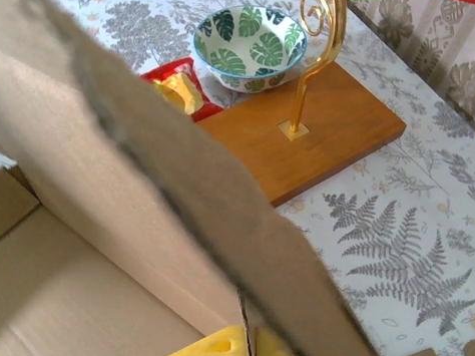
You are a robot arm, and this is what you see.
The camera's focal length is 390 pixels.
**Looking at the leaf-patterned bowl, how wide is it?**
11.8 cm

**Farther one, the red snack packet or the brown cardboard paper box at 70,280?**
The red snack packet

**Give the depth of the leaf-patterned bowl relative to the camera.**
47.0 cm

